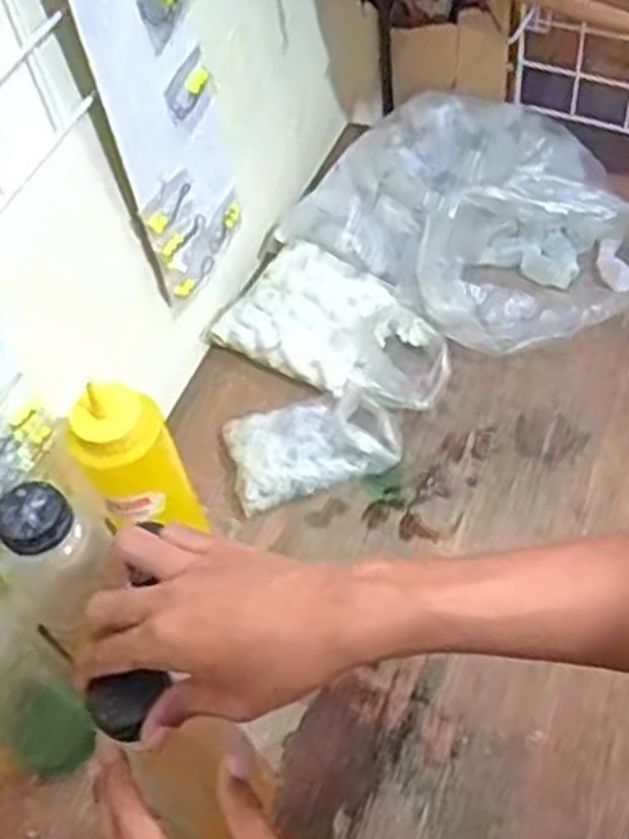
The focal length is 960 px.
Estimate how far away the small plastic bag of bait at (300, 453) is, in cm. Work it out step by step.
Edge pixels: (233, 470), (393, 418)
Physical size ≈ 13.3 cm
Apparent size = √((393 − 233)² + (470 − 418)²) = 168 px
Distance = focal length × physical size / apparent size = 960 × 13.3 / 168 = 76.0 cm
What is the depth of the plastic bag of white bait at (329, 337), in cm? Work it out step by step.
Edge pixels: (246, 289), (449, 379)
Physical size ≈ 18.8 cm
Apparent size = √((449 − 246)² + (379 − 289)²) = 222 px
Distance = focal length × physical size / apparent size = 960 × 18.8 / 222 = 81.3 cm
